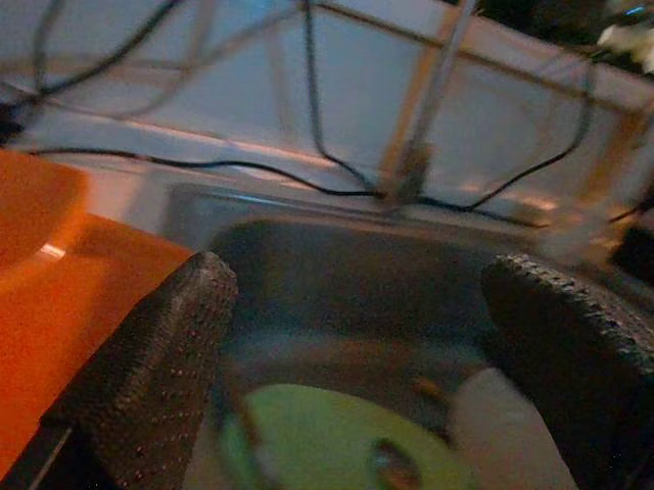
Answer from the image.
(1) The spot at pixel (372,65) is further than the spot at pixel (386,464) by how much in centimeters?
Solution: 7.4 centimeters
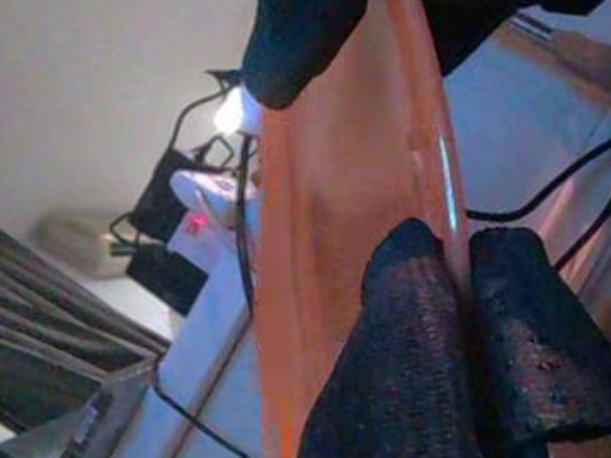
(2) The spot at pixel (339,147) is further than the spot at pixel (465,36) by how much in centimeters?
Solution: 5.7 centimeters
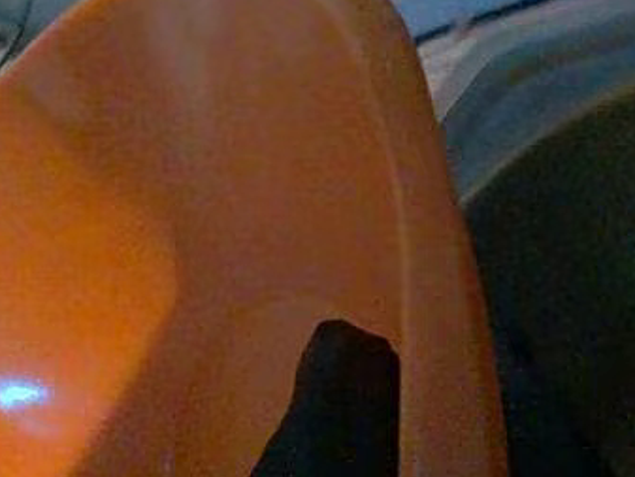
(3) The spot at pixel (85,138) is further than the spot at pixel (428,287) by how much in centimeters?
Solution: 12.3 centimeters
